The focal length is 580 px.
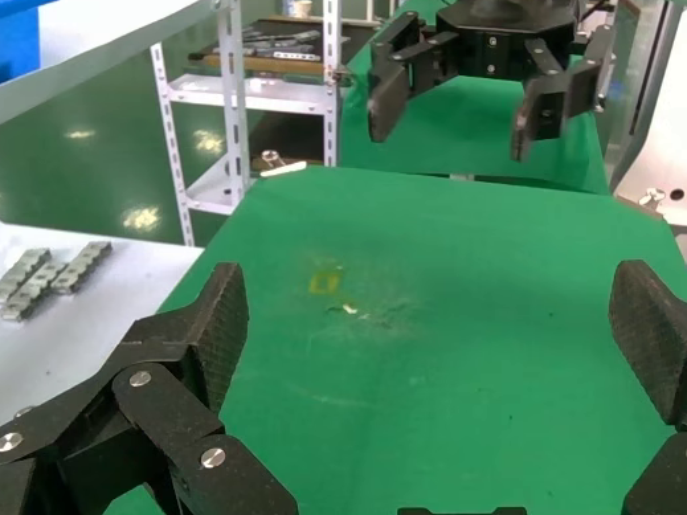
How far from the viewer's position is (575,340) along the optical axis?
1.898 feet

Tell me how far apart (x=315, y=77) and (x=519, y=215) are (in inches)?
37.61

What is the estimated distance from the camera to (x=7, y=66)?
381 millimetres

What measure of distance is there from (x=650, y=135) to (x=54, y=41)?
5.420ft

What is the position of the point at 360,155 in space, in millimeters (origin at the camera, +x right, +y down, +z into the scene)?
(48, -270, 1521)

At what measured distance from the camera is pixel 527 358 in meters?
0.560

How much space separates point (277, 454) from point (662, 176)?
1.641 metres

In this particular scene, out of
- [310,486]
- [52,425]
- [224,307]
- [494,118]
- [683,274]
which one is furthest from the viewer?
[494,118]

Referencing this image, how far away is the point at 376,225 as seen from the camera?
0.757 m

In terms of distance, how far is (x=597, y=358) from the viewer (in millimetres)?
560

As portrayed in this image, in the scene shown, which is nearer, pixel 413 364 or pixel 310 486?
pixel 310 486

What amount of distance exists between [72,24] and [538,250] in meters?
0.559

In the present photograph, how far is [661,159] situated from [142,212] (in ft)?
6.142

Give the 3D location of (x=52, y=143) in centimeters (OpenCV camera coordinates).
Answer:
(-137.7, -54.3, 281.6)

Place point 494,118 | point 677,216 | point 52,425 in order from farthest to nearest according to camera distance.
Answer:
point 677,216 → point 494,118 → point 52,425

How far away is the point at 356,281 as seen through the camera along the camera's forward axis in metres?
0.661

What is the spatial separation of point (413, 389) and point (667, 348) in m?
0.417

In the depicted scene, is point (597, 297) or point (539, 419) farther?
point (597, 297)

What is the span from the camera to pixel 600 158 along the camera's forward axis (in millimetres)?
1287

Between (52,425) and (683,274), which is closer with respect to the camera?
(52,425)

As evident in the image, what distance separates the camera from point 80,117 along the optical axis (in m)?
3.079

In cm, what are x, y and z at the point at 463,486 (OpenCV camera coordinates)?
(9.4, 17.8, 44.6)

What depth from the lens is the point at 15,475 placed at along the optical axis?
9.1 centimetres
